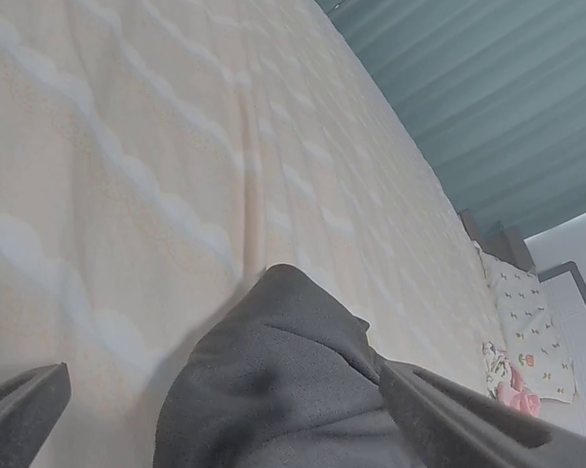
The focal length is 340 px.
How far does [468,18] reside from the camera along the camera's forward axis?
1.211 meters

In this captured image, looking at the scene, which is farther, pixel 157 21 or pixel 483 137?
pixel 483 137

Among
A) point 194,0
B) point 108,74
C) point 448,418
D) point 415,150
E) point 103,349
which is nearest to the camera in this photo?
point 448,418

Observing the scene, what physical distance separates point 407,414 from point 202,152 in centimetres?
17.6

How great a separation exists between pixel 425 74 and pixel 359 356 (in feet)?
5.084

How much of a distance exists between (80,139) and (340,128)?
0.405 metres

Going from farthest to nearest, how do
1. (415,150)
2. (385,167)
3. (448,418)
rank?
(415,150)
(385,167)
(448,418)

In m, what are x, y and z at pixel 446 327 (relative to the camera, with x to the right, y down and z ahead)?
(0.263, 0.159, 0.562)

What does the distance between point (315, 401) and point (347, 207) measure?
25.6cm

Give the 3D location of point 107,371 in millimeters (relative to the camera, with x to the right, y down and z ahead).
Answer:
(-66, 53, 108)

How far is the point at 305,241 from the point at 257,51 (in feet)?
0.737

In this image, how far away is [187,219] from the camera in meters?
0.172

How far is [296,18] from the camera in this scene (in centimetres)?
58.6

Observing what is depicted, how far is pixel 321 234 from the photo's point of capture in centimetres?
29.2

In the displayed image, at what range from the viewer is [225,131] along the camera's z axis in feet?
0.756

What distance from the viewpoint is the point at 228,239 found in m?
0.194

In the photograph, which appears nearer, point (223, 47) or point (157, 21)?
point (157, 21)

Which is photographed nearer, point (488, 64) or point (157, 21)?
point (157, 21)

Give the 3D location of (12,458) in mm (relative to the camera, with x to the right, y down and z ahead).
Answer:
(-59, 53, 51)

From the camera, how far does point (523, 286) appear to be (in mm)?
1483

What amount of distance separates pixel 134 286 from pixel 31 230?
49mm

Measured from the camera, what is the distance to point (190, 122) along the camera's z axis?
202mm

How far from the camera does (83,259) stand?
11.6cm
